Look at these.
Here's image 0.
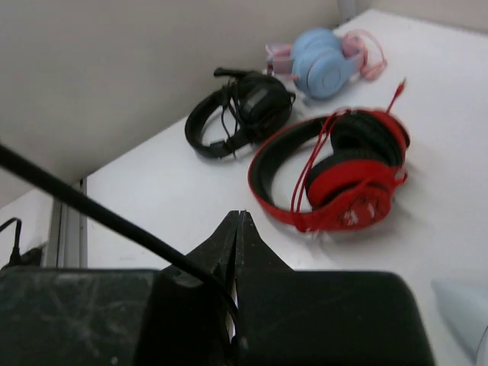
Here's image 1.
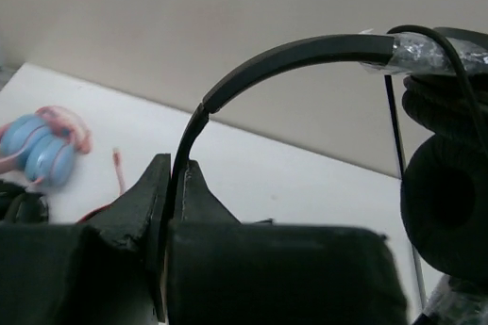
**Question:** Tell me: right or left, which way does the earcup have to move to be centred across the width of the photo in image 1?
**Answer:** right

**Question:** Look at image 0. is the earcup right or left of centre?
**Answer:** right

